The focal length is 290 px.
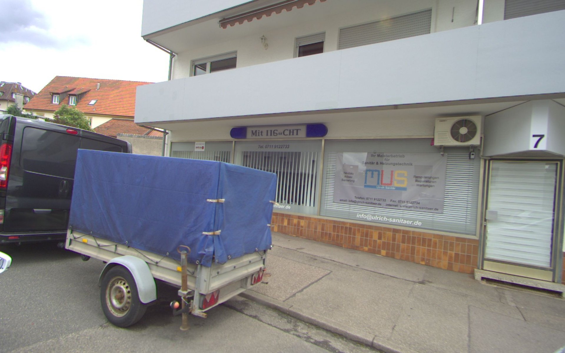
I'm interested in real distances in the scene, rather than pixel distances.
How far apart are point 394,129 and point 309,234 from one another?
3.21 meters

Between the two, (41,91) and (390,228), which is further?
(41,91)

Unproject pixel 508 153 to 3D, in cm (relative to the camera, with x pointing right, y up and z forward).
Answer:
(388, 52, 501)

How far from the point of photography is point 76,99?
1608 inches

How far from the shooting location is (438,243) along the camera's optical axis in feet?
19.7

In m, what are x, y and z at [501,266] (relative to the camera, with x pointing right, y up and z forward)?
(4.11, -1.49, 5.48)

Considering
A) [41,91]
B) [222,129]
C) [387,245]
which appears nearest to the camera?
[387,245]

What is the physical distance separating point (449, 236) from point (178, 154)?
29.1 feet

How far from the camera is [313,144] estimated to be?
760 centimetres

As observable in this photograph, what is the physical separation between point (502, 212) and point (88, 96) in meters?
50.8

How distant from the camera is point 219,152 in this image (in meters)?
9.58

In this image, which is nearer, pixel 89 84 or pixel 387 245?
pixel 387 245

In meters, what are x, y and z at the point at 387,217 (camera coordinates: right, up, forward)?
(2.35, -0.73, 6.59)

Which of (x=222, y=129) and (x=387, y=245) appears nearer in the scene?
(x=387, y=245)

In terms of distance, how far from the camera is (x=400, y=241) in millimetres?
6372

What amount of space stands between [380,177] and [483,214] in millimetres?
2079

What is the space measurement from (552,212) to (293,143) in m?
5.51

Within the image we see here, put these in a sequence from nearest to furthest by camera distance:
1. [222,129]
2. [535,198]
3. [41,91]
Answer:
[535,198]
[222,129]
[41,91]

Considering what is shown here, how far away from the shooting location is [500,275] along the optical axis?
5.41 meters

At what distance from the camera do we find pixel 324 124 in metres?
7.49

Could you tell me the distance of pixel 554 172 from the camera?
17.1ft

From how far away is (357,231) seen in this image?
6878 mm

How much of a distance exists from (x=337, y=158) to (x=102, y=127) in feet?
128
